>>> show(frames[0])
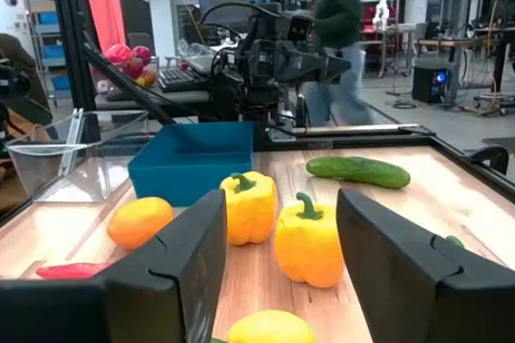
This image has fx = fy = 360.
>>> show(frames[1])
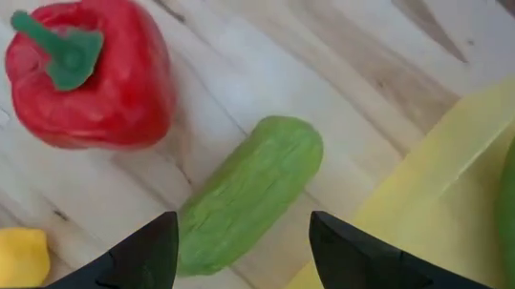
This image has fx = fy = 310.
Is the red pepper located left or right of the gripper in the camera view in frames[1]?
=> left
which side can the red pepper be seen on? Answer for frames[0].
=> left
